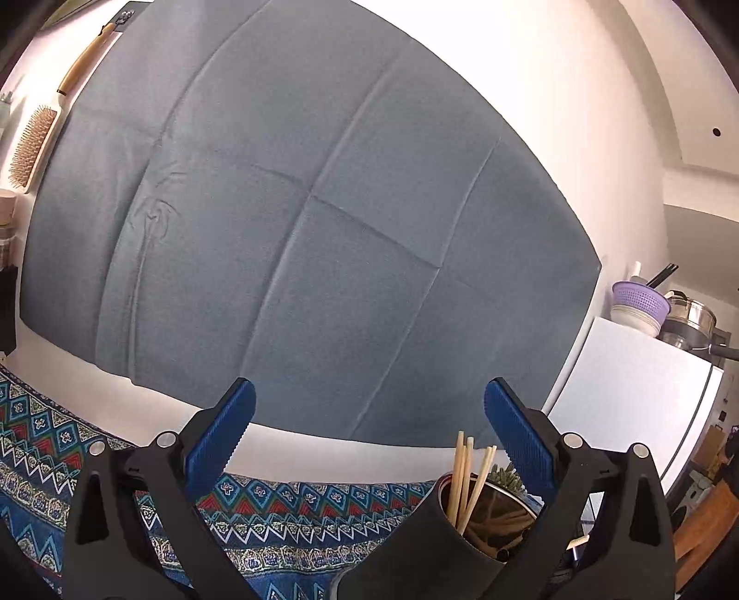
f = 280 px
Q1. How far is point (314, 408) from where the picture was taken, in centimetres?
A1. Around 38.2cm.

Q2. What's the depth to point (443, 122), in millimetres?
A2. Around 342mm.

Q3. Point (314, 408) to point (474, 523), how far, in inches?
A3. Around 10.6in.

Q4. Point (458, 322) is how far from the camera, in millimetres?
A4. Around 440mm.

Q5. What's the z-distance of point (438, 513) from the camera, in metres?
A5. Around 0.128m.

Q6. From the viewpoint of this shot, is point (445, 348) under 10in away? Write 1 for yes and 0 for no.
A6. 0

